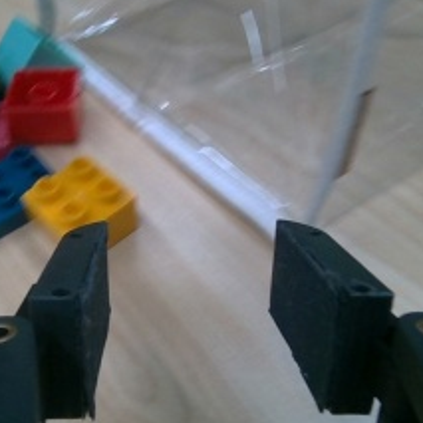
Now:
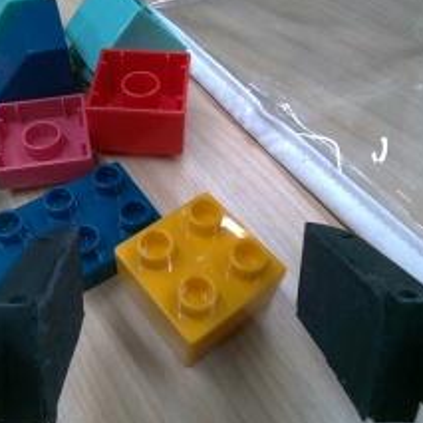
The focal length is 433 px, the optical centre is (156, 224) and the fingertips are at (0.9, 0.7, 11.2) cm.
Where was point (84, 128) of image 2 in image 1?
[4, 125]
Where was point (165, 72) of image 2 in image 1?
[60, 83]
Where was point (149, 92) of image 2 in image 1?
[49, 97]
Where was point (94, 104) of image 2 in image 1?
[10, 107]
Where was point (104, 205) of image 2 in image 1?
[18, 173]
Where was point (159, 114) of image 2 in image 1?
[58, 110]
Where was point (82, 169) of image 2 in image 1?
[3, 153]
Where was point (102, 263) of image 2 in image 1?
[16, 210]
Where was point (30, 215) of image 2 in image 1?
out of view
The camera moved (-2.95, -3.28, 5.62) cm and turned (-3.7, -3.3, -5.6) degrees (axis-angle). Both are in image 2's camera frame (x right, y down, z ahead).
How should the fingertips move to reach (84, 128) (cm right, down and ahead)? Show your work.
Same point in image 1: (4, 125)
Lens distortion: small
With the camera's turn undone = (4, 125) rotated by (3.7, 3.3, 5.6) degrees = (41, 84)
Parallax in y = 84 - 128 = -44 px
Pixels from centre = 84 - 224 = -140 px
Depth = (focal length * move down - pixels from centre * move ahead) / parallax = (433 * (-3.28) - (-140) * 5.62) / (-44) = (-1420.24 - (-786.8)) / (-44) = -633.44 / (-44) = 14.4 cm
Right of the camera = (x - centre x) * depth / focal length = (84 - 156) * 14.4 / 433 = -2.4 cm
Down from the camera = (y - centre y) * depth / focal length = (128 - 224) * 14.4 / 433 = -3.2 cm
From the fingertips = (right, down, depth) - fingertips = (-2.4, -3.2, 14.4) - (0.9, 0.7, 11.2) = (-3.3, -3.9, 3.2) cm
Between the fingers? no
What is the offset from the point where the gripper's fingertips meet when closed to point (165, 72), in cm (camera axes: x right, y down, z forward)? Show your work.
Same point in image 1: (60, 83)
Lens distortion: small
With the camera's turn undone = (60, 83) rotated by (3.7, 3.3, 5.6) degrees = (100, 45)
Parallax in x = 100 - 165 = -65 px
Pixels from centre = 100 - 156 = -56 px
Depth = (focal length * move right - pixels from centre * move ahead) / parallax = (433 * (-2.95) - (-56) * 5.62) / (-65) = (-1277.35 - (-314.72)) / (-65) = -962.63 / (-65) = 14.8 cm
Right of the camera = (x - centre x) * depth / focal length = (165 - 156) * 14.8 / 433 = 0.3 cm
Down from the camera = (y - centre y) * depth / focal length = (72 - 224) * 14.8 / 433 = -5.2 cm
From the fingertips = (right, down, depth) - fingertips = (0.3, -5.2, 14.8) - (0.9, 0.7, 11.2) = (-0.6, -5.9, 3.6) cm
Between the fingers? no
